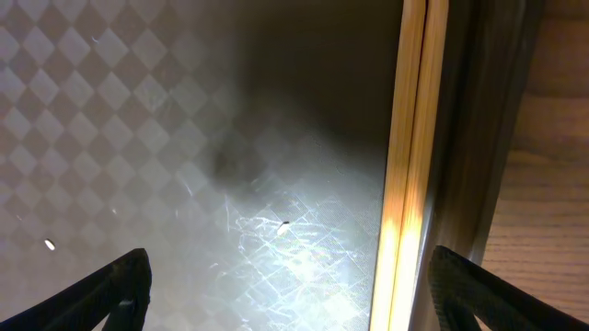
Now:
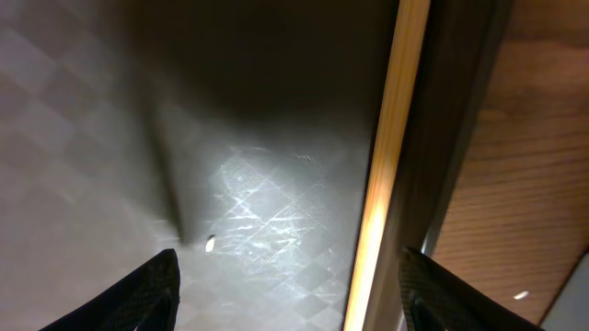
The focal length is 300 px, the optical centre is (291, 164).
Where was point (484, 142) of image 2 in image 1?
[529, 184]
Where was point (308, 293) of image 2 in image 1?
[358, 310]
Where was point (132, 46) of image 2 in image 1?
[255, 88]
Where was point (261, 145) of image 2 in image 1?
[332, 165]
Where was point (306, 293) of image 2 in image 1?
[355, 310]
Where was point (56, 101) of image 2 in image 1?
[201, 121]
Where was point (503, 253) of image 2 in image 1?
[568, 308]
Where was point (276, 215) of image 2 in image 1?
[337, 226]
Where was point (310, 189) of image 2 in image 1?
[367, 207]
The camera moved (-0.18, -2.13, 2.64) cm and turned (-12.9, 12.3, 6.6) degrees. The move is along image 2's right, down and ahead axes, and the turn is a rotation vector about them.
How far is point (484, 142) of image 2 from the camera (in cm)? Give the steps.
Same point in image 1: (529, 184)
Lens distortion: small
Without the rotation = (529, 184) rotated by (12.9, -12.3, -6.6) degrees = (438, 97)
Parallax in x = 438 - 484 = -46 px
Pixels from centre = 438 - 291 = 147 px
Depth = (focal length · move right - pixels from centre · move ahead) / parallax = (300 · (-0.18) - 147 · 2.64) / (-46) = (-54 - 388.08) / (-46) = -442.08 / (-46) = 9.6 cm
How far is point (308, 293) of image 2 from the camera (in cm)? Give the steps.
Same point in image 1: (358, 310)
Lens distortion: small
Without the rotation = (358, 310) rotated by (12.9, -12.3, -6.6) degrees = (301, 227)
Parallax in y = 227 - 293 = -66 px
Pixels from centre = 227 - 164 = 63 px
Depth = (focal length · move down - pixels from centre · move ahead) / parallax = (300 · (-2.13) - 63 · 2.64) / (-66) = (-639 - 166.32) / (-66) = -805.32 / (-66) = 12.2 cm
